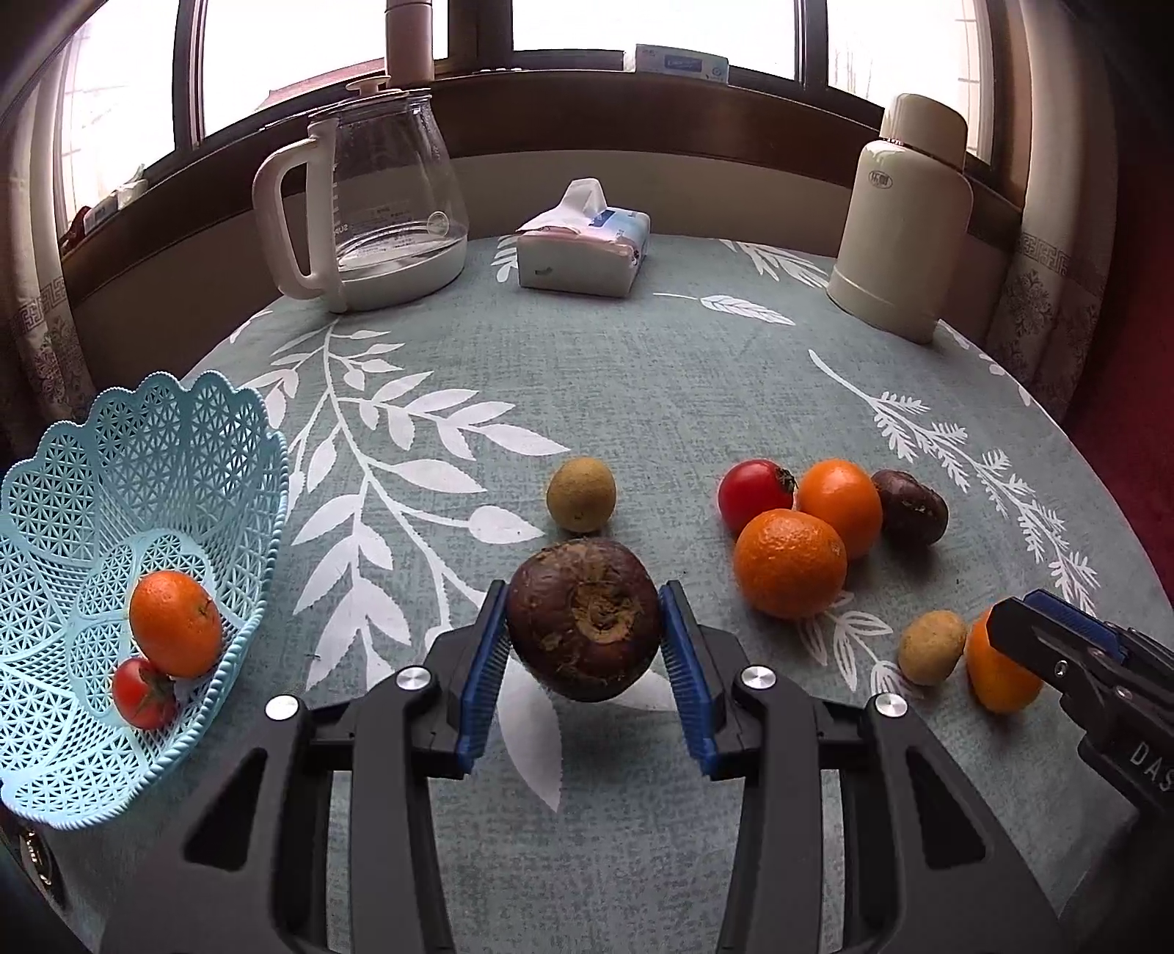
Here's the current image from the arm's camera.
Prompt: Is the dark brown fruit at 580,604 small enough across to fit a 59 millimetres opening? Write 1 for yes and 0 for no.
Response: 1

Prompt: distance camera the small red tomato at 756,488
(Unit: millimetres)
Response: 159 millimetres

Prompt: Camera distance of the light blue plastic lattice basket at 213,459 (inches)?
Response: 6.3 inches

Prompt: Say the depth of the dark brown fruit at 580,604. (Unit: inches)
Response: 4.2 inches

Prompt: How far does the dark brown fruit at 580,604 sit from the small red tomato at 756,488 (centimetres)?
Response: 8.8 centimetres

